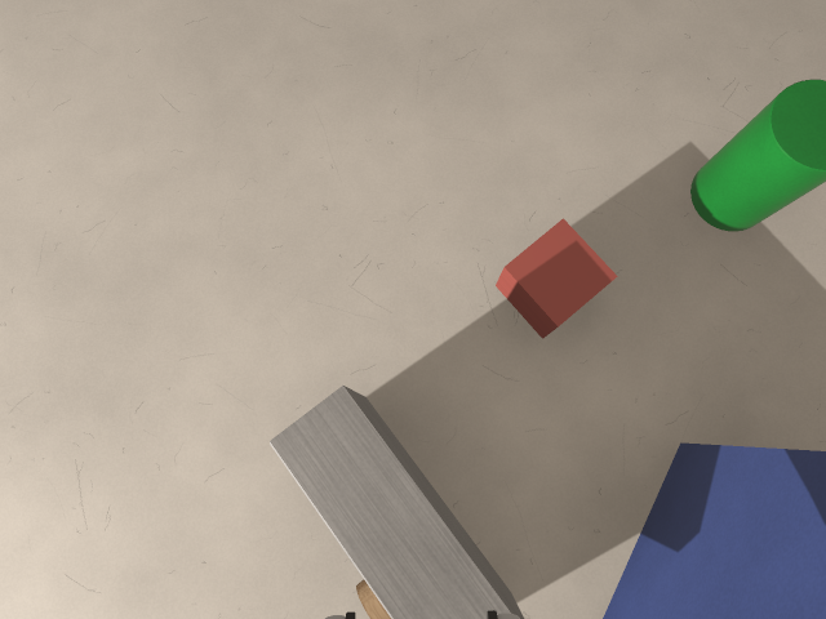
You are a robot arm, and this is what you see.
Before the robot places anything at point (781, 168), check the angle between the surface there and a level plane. 90°
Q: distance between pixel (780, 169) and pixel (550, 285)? 72 millimeters
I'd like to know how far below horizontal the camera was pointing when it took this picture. 79°
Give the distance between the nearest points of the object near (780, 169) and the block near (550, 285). 49 millimeters
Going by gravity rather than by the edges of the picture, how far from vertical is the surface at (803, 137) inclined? 90°
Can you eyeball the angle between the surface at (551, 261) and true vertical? 90°
